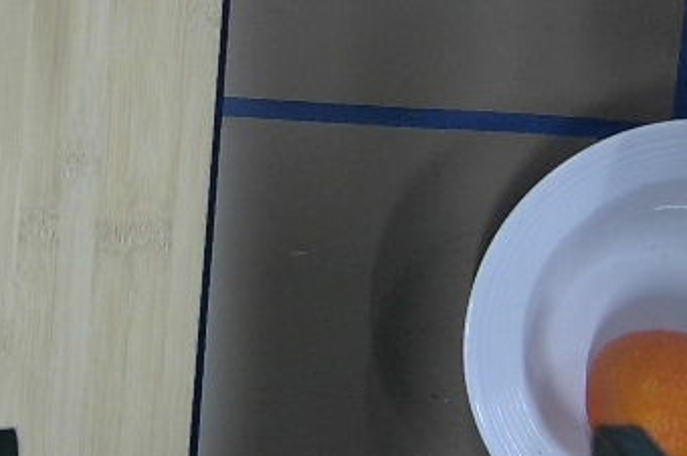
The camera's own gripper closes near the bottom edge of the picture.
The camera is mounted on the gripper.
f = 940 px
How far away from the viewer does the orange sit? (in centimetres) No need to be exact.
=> 43
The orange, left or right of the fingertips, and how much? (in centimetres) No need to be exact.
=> 19 right
